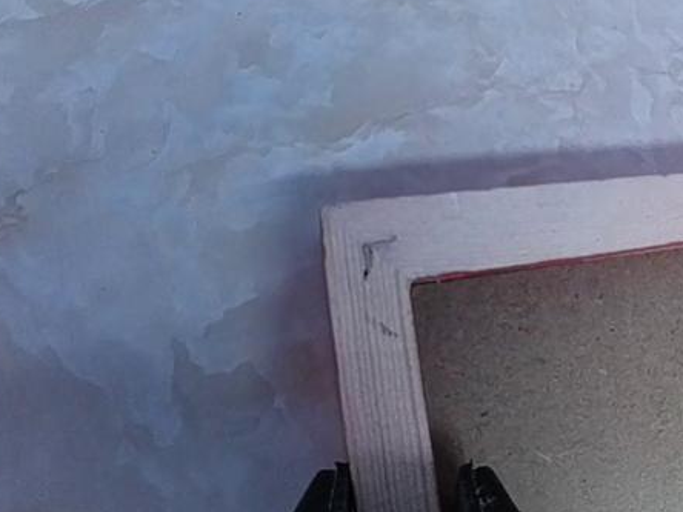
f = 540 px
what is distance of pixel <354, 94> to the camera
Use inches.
5.0 in.
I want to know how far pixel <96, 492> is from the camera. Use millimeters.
104 mm.
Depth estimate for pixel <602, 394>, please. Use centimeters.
10.3 cm.
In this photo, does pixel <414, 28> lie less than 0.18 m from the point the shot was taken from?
Yes.
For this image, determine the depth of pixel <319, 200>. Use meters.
0.122 m.
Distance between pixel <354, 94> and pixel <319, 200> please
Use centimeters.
2.9 cm.
